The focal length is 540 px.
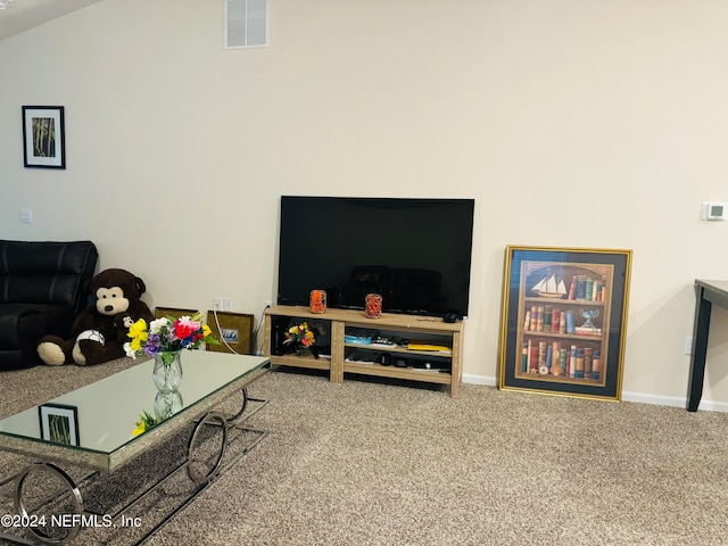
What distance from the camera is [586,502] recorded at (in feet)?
7.52

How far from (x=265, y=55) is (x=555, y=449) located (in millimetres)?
3332

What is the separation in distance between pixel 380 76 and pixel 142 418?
277 cm

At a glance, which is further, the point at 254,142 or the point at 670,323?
the point at 254,142

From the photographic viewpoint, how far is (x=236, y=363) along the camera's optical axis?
2947 millimetres

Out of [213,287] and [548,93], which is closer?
[548,93]

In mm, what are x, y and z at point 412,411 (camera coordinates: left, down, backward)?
(-295, 845, -3295)

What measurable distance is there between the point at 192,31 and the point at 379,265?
2338 millimetres

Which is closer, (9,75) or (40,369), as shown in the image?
(40,369)

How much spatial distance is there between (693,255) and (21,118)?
209 inches

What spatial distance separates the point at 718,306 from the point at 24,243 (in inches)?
201

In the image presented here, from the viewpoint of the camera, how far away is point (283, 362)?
3.88 metres

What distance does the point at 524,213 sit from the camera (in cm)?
367

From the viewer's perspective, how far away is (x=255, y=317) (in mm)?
4285

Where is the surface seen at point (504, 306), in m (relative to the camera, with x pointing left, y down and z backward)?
(-0.97, 0.23, -3.73)

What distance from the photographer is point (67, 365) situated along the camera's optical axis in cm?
401

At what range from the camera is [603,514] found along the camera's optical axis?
2.20 m

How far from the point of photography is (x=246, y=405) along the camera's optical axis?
10.1 ft

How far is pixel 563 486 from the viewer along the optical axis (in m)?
2.42

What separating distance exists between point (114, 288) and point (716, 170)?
4.32 meters

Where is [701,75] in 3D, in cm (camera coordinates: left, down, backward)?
(-207, -121, -331)
